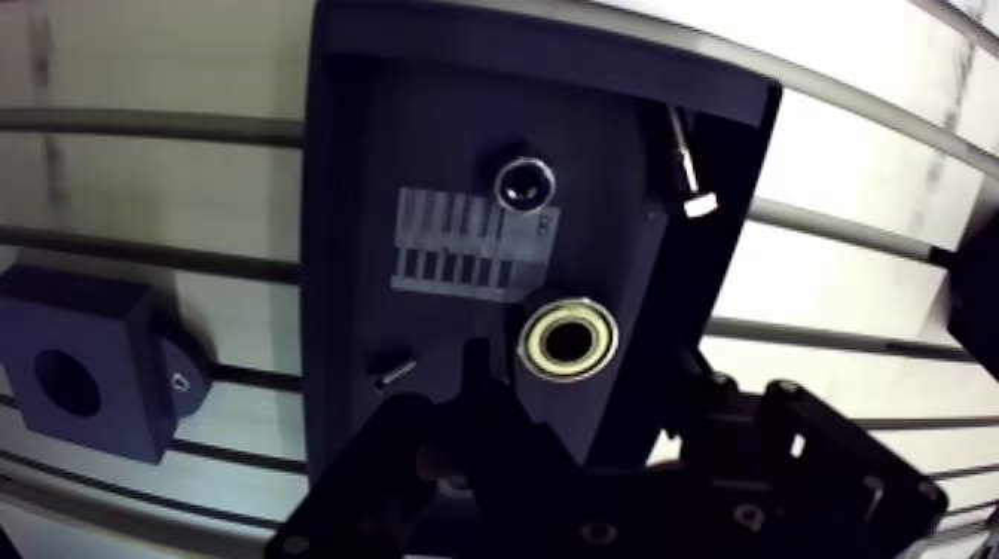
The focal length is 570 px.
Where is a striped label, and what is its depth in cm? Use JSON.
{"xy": [473, 249], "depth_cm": 18.3}
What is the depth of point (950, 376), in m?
0.237
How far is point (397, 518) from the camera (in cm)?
10.9
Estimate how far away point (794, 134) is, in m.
0.172
